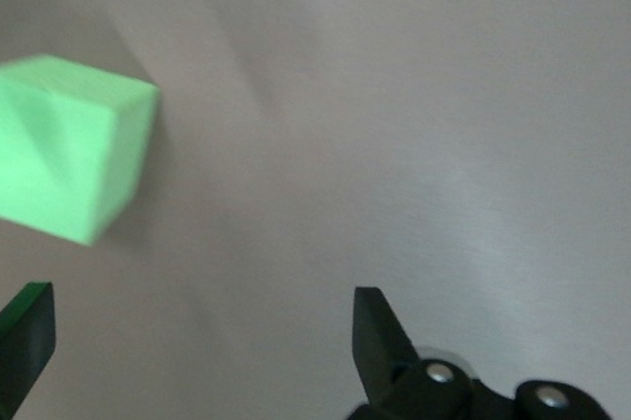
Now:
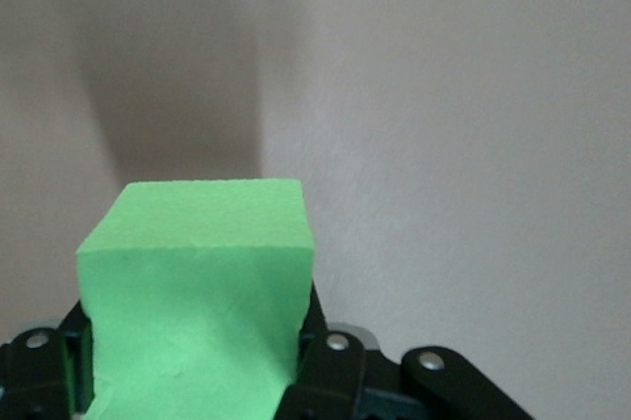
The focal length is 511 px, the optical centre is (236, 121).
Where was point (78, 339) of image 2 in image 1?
on the gripper
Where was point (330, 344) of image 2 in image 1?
on the gripper
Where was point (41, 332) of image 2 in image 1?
on the gripper
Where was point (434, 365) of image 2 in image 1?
on the gripper
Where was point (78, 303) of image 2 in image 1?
on the gripper
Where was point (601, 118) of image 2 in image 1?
out of view
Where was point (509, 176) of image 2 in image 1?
out of view
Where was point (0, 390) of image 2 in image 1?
on the gripper
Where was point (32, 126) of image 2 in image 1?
out of view
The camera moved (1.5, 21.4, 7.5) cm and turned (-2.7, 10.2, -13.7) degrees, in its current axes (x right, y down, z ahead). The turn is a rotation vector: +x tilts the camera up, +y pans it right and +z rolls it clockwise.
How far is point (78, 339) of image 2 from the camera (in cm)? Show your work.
In image 1: it moves with the camera, so can't triangulate
Estimated depth: about 12.4 cm
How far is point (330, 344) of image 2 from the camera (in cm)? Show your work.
In image 1: it moves with the camera, so can't triangulate
Estimated depth: about 11.5 cm
